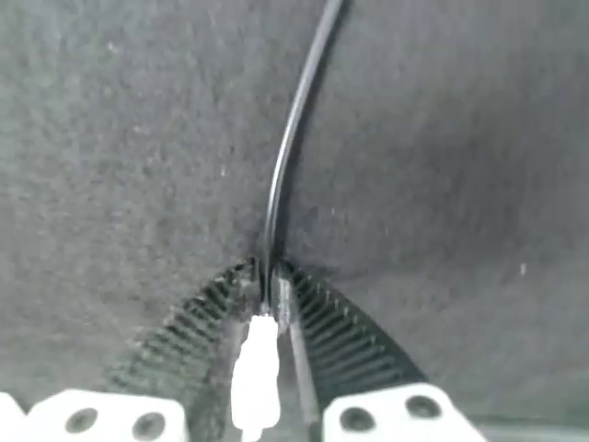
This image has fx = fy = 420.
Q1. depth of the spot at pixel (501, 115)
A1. 0.093 metres.

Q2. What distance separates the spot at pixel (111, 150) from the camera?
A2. 0.103 metres.

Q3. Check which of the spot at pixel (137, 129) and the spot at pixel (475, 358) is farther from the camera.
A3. The spot at pixel (475, 358).

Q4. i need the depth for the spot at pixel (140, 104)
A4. 0.096 metres.

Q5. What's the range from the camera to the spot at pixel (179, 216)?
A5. 0.114 metres.

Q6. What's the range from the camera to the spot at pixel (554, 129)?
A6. 0.094 metres.

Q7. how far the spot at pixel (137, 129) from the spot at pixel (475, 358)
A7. 0.126 metres.

